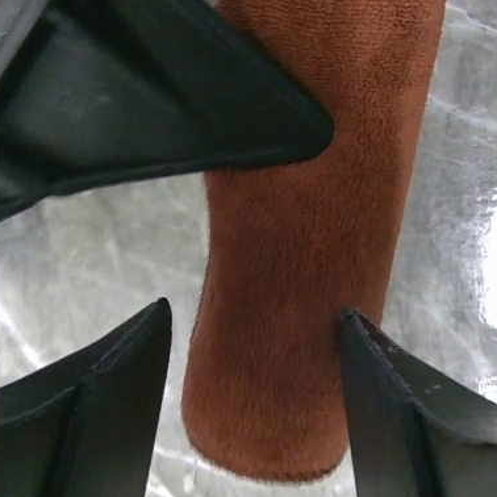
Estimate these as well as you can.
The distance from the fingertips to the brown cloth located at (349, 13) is 8.6 cm.
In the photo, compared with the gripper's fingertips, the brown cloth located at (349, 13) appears higher.
